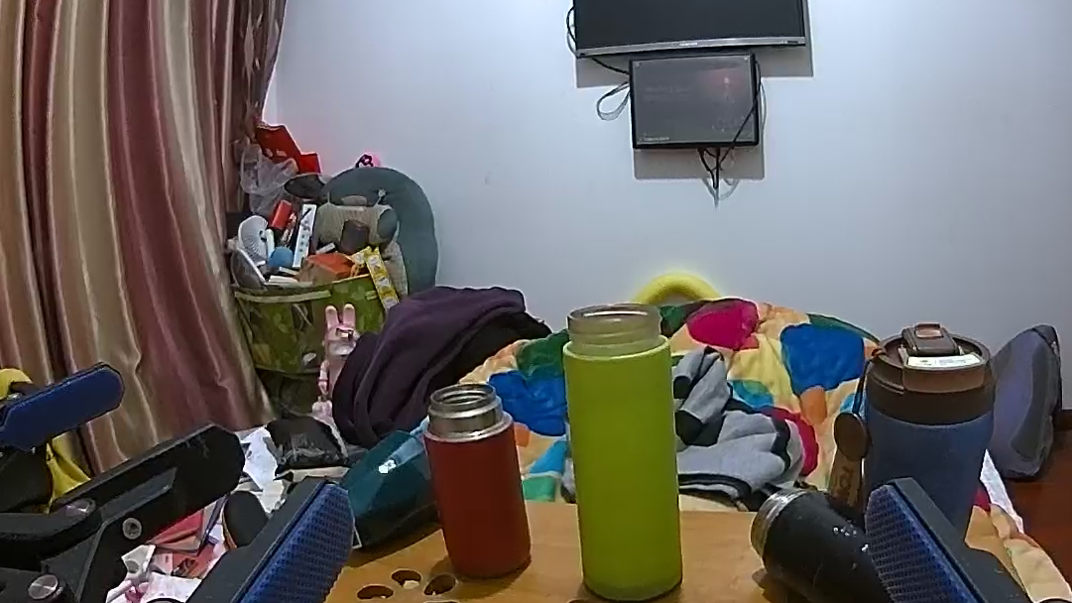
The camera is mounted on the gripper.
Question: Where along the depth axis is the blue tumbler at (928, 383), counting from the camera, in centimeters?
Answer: 29.6 cm

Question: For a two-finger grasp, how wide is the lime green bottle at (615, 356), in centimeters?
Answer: 5.9 cm

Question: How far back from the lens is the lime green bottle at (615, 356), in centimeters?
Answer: 33.0 cm

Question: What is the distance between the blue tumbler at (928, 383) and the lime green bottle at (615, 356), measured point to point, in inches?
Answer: 6.8 in

